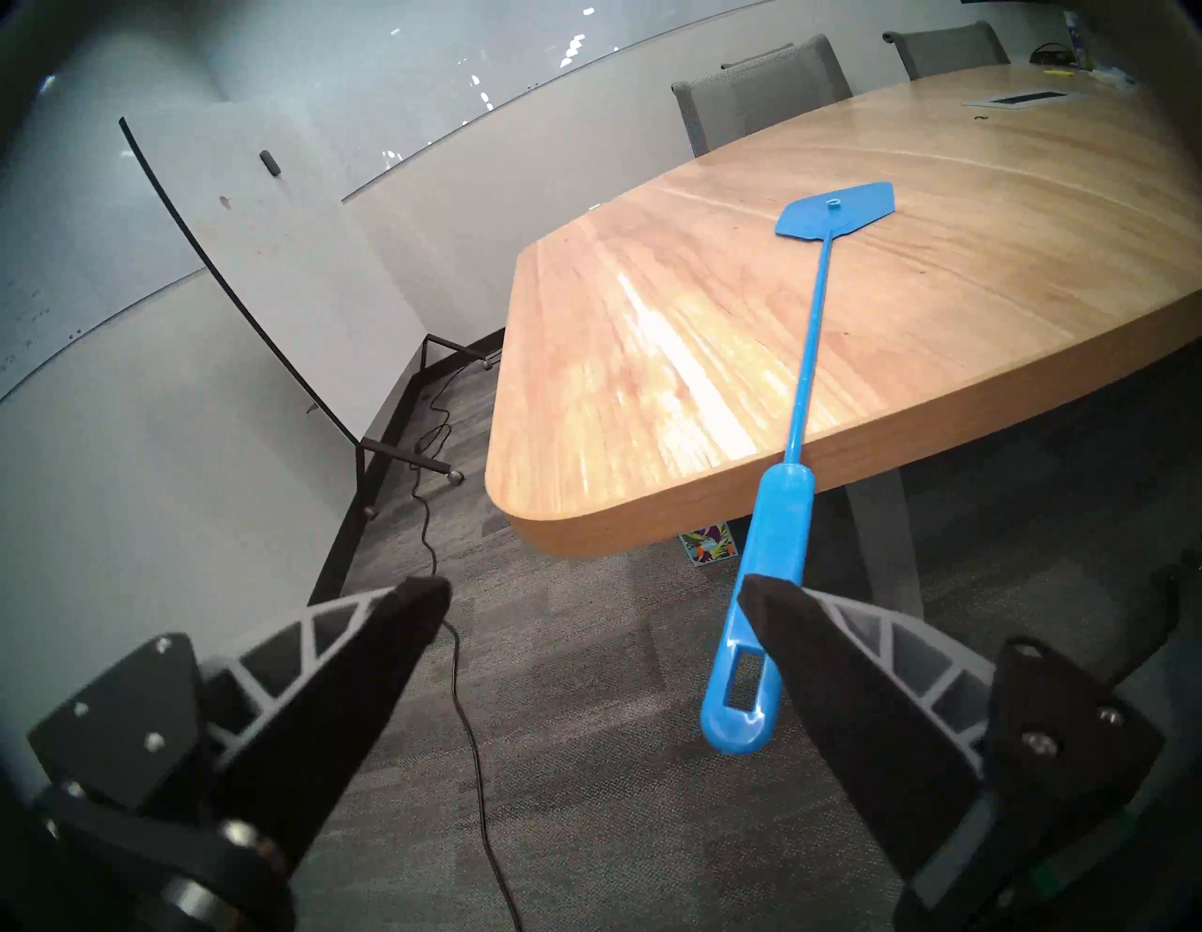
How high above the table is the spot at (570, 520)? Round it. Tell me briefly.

Its height is 0.00 m.

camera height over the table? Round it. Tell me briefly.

The camera is at 0.15 m.

